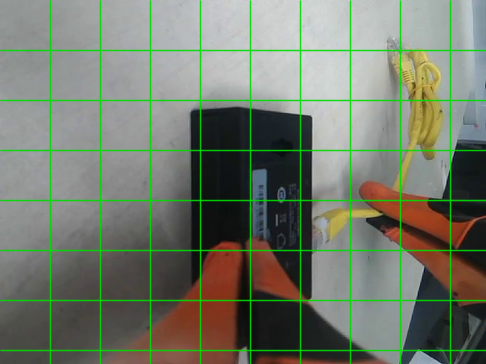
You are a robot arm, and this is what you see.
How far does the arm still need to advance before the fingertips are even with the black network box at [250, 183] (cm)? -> Along the gripper's pointing direction, the black network box at [250, 183] lies ahead of the fingertips by 1.3cm.
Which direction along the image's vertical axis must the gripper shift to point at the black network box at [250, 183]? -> From the wrist cam's viewpoint, getting the tool on the black network box at [250, 183] means going up.
